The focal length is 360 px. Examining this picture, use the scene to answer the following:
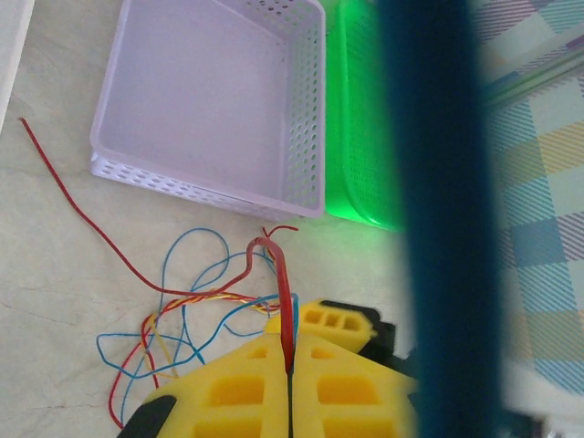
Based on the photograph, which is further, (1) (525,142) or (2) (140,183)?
(1) (525,142)

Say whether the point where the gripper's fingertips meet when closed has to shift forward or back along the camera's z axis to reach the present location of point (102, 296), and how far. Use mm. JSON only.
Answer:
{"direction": "forward", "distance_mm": 248}

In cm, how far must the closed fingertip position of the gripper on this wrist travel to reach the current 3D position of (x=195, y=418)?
3.8

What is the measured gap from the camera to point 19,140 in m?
0.329

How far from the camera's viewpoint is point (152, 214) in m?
0.387

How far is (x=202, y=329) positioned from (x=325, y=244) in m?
0.220

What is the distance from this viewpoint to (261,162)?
491 millimetres

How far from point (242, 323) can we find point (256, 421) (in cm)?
37.6

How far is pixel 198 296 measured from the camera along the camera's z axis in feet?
1.292

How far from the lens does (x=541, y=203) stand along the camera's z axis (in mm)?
712

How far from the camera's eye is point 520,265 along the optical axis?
0.723 metres

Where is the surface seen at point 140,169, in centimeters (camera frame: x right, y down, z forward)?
(-12.6, -4.4, 30.9)

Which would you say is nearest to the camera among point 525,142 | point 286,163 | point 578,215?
point 286,163

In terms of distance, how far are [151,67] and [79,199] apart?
18.4 cm

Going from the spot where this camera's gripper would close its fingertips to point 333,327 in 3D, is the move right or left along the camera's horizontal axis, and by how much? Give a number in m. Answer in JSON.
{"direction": "right", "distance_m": 0.027}

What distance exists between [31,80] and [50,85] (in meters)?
0.016

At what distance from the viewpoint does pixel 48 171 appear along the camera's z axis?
337mm

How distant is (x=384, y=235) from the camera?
0.617 meters

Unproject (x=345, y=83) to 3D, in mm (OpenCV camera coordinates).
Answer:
(80, -186, 486)

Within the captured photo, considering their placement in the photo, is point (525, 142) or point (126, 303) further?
point (525, 142)

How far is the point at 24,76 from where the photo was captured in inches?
13.51

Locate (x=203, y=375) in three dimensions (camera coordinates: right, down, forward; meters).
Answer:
(-0.017, 0.031, 0.070)

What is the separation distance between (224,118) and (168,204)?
146 mm

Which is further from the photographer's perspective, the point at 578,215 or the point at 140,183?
the point at 578,215

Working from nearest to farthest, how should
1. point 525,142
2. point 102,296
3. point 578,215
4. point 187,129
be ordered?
point 102,296 < point 187,129 < point 578,215 < point 525,142

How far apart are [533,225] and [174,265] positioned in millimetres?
703

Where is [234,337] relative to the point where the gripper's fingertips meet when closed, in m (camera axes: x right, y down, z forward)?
(-0.061, 0.099, 0.317)
